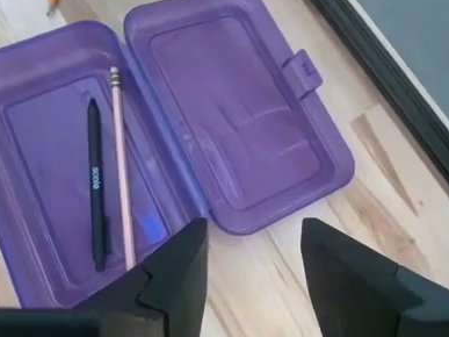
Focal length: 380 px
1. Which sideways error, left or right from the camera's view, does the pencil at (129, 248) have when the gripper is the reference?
left
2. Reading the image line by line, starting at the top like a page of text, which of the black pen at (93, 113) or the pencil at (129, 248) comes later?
the pencil
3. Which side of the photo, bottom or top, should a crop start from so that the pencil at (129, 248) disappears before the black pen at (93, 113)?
bottom
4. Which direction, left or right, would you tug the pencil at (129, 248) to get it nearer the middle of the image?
right
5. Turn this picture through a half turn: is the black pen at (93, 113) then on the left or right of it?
right
